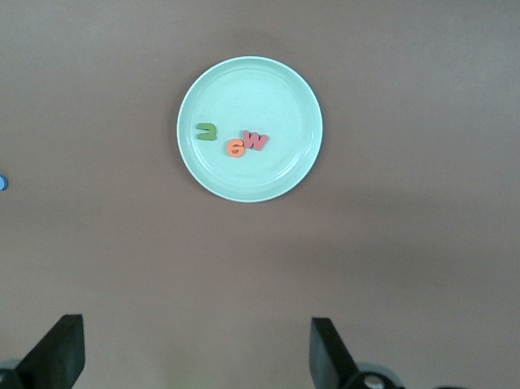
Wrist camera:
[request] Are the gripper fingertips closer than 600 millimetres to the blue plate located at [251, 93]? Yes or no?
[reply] Yes.
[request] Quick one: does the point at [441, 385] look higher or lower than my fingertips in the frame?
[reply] Lower.
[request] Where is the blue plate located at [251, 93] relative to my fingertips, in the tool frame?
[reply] 49 millimetres right / 142 millimetres up / 392 millimetres forward.
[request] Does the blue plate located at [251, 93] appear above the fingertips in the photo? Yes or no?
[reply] Yes.
